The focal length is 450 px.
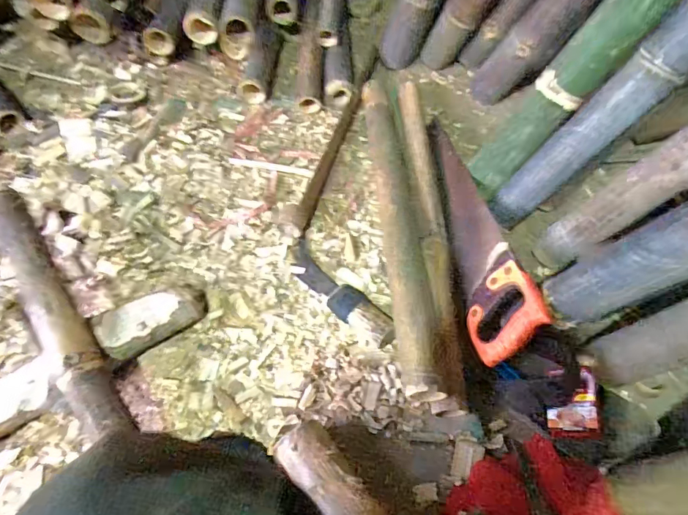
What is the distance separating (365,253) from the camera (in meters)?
0.75

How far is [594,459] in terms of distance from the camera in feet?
1.85

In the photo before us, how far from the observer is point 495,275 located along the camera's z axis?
0.64 m

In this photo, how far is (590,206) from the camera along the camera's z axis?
64.5 centimetres

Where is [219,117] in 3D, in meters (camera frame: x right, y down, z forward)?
(-0.255, -0.288, 0.921)

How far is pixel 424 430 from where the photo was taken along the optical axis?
607mm

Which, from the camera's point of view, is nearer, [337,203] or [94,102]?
[337,203]

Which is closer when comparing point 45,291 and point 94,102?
point 45,291

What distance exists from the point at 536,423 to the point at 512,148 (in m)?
0.41

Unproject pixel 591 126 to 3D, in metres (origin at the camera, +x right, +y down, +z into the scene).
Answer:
(0.339, -0.180, 0.616)

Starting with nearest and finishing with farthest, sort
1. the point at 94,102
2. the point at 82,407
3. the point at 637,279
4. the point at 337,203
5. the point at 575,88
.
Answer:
the point at 637,279 → the point at 82,407 → the point at 575,88 → the point at 337,203 → the point at 94,102

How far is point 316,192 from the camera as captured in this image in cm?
78.2

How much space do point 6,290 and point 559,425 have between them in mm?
840

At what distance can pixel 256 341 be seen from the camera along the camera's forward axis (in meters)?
0.68

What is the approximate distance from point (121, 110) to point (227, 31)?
10.61 inches

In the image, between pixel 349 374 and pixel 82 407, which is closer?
pixel 82 407

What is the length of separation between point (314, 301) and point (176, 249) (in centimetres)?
25.1

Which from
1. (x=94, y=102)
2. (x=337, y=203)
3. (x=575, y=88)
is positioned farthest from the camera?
(x=94, y=102)

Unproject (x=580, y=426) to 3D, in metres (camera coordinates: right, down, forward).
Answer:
(0.282, 0.201, 0.533)

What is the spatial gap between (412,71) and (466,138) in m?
0.23

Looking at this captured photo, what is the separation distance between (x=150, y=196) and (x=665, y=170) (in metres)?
0.79

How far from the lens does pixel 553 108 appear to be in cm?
65.6

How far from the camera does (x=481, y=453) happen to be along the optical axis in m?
0.59
